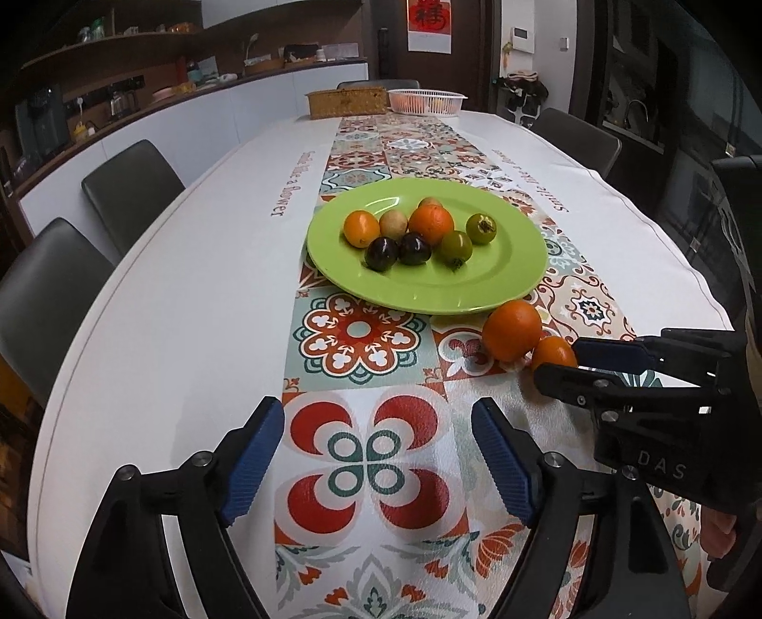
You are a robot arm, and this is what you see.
### How wide is the dark plum at pixel (382, 252) from the gripper's point of view in centimeters? Roughly is fine.
2 centimeters

### The wicker box at pixel (347, 102) or the green plate at pixel (504, 269): which one is nearer the camera?
The green plate

